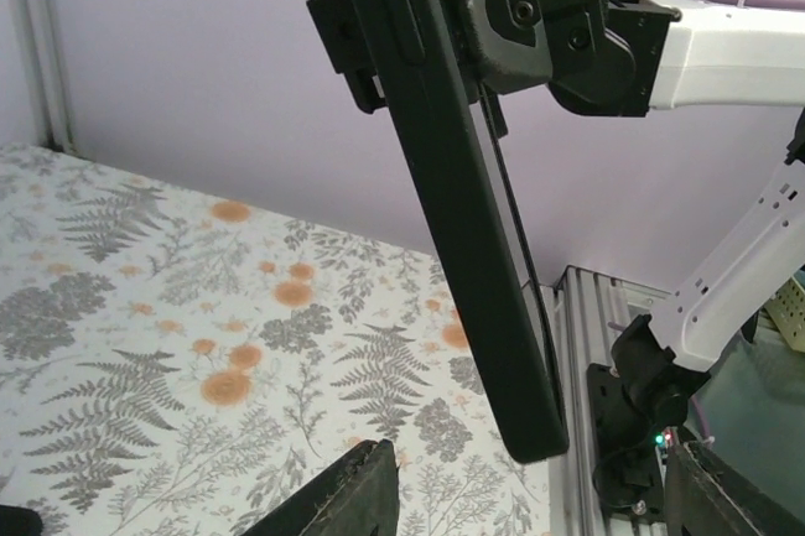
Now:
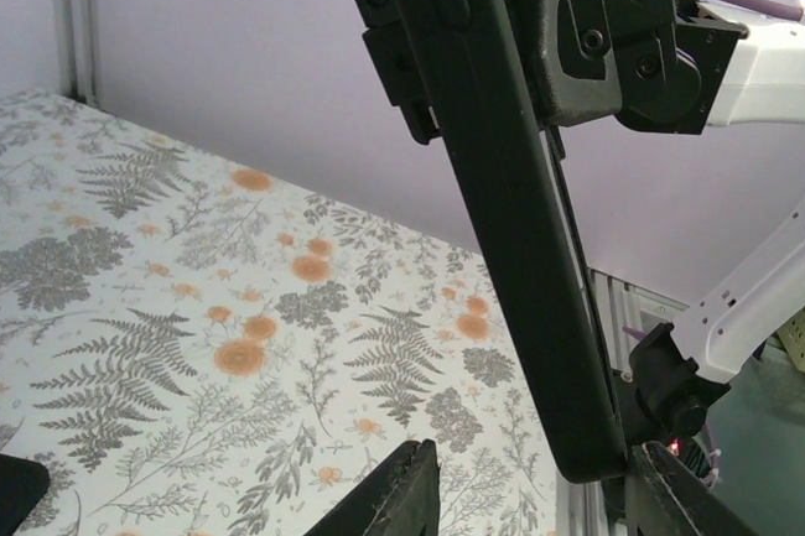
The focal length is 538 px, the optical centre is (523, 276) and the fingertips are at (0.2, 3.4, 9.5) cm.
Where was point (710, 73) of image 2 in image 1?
[645, 55]
